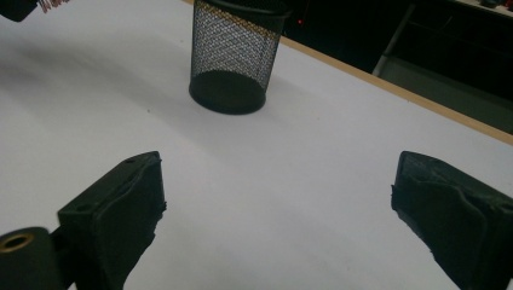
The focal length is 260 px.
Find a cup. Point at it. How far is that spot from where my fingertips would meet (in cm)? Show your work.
Where the fingertips would meet: at (276, 160), depth ≈ 11.2 cm
Cup: at (234, 54), depth ≈ 22.9 cm
Ahead = object depth - fingertip depth = 22.9 - 11.2 = 11.7 cm
Right of the fingertips ≈ -2.8 cm
Down from the fingertips ≈ -8.5 cm
Distance = sqrt(ahead^2 + right^2 + down^2) = sqrt(11.7^2 + (-2.8)^2 + (-8.5)^2) = 14.7 cm
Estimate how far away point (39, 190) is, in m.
0.160
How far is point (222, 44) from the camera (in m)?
0.222
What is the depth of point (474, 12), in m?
0.817
